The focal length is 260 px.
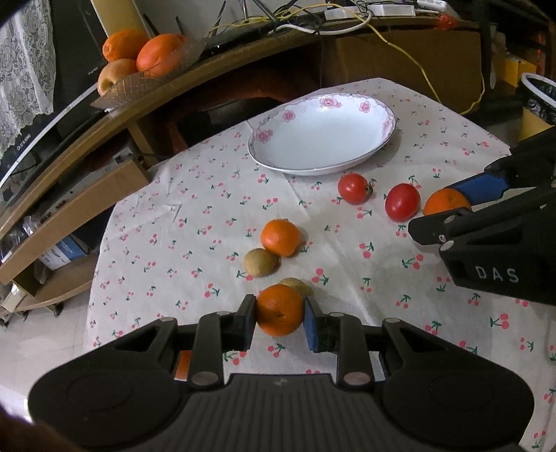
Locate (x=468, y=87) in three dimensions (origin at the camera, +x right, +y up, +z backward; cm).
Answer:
(48.5, 39.5, -44.2)

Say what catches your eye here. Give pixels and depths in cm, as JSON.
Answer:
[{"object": "orange", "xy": [279, 310], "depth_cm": 13.9}, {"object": "white flowered plate", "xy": [323, 134], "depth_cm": 31.8}]

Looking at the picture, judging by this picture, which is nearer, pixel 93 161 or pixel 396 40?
pixel 396 40

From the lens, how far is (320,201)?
256mm

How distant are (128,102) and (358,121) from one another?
1.199 feet

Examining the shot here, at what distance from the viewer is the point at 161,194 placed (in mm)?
365

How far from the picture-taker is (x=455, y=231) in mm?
99

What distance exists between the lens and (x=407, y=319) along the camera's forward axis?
159 mm

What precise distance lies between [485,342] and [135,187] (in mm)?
508

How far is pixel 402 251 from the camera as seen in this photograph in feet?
0.629

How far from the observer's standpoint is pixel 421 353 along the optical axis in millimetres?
65

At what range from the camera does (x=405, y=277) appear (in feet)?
0.585

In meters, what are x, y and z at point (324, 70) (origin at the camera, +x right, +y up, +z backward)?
(0.101, 0.390, -0.493)

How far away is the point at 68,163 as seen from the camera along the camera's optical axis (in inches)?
12.66

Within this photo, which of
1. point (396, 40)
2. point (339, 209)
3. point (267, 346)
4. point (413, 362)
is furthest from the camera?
point (396, 40)

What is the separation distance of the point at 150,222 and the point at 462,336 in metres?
0.369

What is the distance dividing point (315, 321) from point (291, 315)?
2.9 cm

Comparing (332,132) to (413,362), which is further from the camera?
(332,132)
